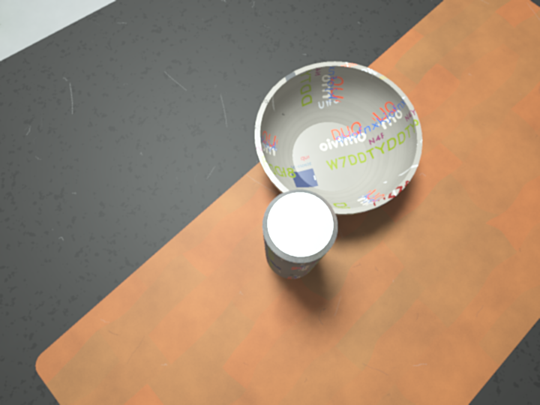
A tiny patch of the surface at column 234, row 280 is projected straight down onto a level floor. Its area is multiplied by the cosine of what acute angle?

around 0°

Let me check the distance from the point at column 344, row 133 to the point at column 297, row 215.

around 7.7 inches

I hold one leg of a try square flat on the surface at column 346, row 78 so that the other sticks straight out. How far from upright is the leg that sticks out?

around 73°

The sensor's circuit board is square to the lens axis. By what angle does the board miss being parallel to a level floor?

around 16°

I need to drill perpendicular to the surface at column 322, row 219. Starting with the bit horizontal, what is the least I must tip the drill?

around 90°

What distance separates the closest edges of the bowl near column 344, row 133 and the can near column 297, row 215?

around 0.4 inches

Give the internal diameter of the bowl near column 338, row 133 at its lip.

around 6.0 inches

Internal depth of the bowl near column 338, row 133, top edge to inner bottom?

around 2.2 inches

